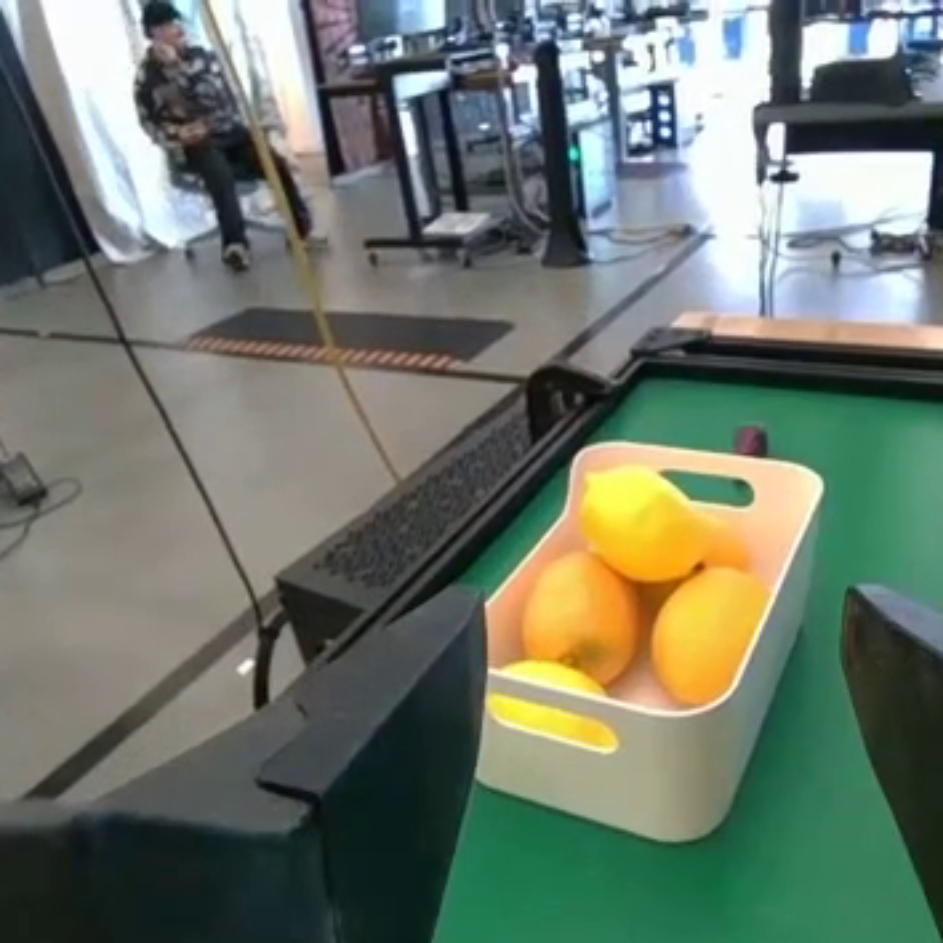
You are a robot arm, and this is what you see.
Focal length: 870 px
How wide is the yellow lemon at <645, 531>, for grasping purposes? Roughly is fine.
7 cm
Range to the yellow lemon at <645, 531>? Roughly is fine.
41 cm
